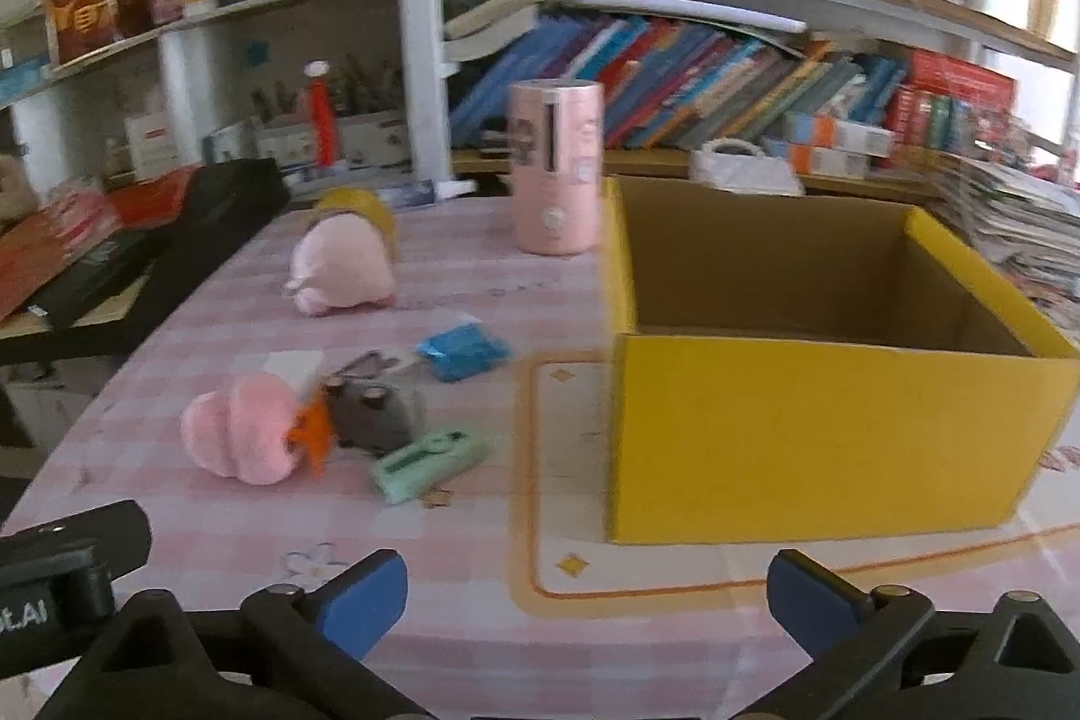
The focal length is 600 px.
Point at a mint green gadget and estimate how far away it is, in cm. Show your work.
Position in the image: (426, 463)
Endpoints: (417, 439), (440, 483)
Size in pixels = √((440 − 417)² + (483 − 439)²) = 50 px
Real size ≈ 2.8 cm
Distance = focal length × real size ÷ size in pixels = 600 × 2.8 ÷ 50 = 33.6 cm
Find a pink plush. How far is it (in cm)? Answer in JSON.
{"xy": [243, 428], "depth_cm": 28.2}
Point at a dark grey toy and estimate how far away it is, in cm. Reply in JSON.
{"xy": [374, 408], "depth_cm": 31.0}
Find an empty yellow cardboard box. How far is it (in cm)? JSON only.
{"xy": [836, 436], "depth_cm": 24.6}
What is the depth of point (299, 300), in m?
0.451
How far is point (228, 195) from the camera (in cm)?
60.8
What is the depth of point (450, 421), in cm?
35.9
